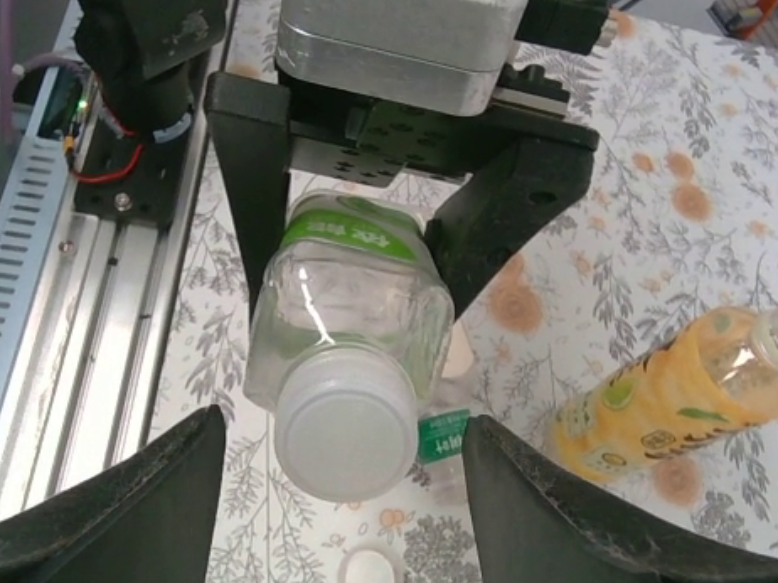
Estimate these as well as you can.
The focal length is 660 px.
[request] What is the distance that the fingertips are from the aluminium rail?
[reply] 36.1 centimetres.
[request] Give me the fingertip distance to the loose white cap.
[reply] 30.0 centimetres.
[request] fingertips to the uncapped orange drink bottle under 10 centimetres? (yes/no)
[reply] No.
